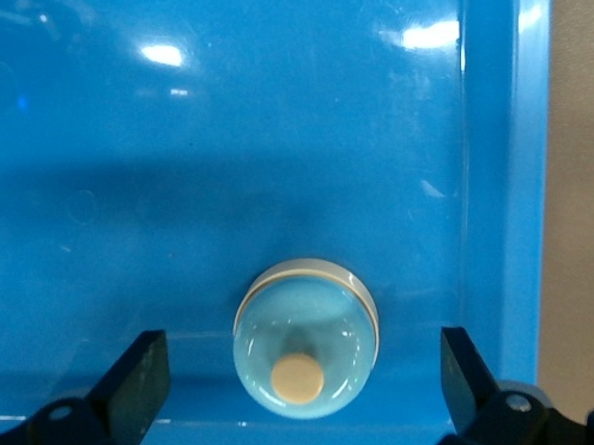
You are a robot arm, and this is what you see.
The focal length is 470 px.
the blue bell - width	6cm
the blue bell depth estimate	18cm
